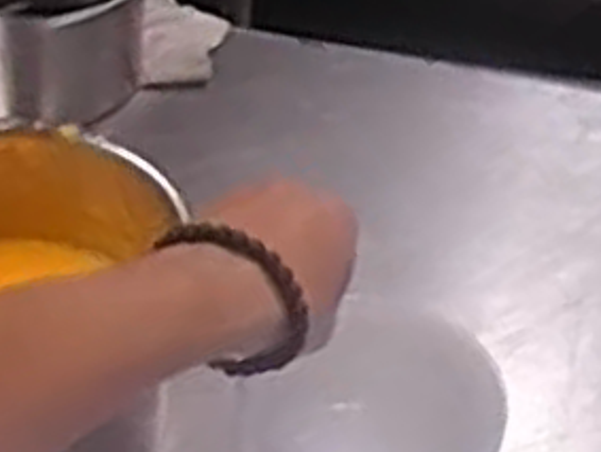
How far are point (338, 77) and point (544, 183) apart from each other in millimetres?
156

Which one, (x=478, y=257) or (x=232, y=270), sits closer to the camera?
(x=232, y=270)

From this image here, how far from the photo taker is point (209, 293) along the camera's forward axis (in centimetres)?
56.2

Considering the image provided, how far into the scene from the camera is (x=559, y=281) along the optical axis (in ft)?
2.911

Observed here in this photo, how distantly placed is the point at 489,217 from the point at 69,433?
0.455 metres

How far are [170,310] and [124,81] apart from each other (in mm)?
452

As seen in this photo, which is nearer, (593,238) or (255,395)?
(255,395)

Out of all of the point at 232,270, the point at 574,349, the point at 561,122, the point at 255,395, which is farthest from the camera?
the point at 561,122

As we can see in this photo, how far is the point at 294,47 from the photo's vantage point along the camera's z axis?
1016mm

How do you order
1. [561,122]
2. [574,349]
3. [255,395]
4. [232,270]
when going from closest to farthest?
[232,270] < [255,395] < [574,349] < [561,122]

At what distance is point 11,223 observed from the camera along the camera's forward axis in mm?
763

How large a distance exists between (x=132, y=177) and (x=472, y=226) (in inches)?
9.35

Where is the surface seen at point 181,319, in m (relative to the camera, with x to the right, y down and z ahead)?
(-0.043, 0.033, 0.548)

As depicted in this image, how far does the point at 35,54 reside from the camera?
0.924m

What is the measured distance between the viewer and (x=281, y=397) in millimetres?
747

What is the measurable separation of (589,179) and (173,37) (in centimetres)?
28.0

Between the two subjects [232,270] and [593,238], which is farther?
[593,238]

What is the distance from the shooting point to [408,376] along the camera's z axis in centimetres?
75.1

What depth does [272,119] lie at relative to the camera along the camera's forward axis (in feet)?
3.255

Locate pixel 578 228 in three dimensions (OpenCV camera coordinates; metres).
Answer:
(0.166, 0.002, 0.925)

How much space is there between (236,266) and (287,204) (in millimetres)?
59

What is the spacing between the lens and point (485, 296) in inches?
34.28

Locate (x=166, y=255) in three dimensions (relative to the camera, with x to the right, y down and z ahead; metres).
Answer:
(-0.051, 0.011, 0.585)
